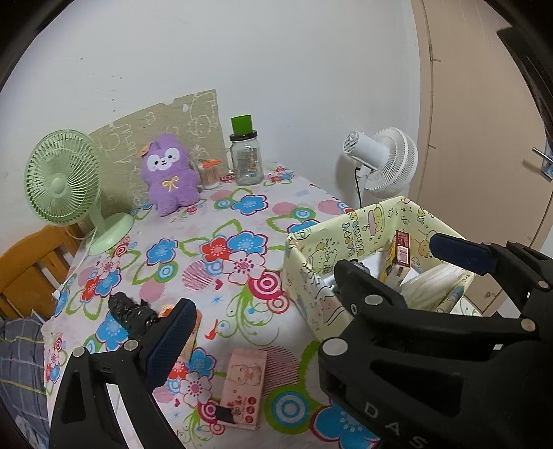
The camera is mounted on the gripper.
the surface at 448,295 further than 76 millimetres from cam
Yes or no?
Yes
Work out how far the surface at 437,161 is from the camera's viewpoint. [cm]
85.2 centimetres
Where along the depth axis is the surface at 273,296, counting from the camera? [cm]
27.8 centimetres
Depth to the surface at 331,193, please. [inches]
35.5 inches
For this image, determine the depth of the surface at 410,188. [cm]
110.8 centimetres
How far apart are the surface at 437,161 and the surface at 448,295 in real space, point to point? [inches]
43.5 inches
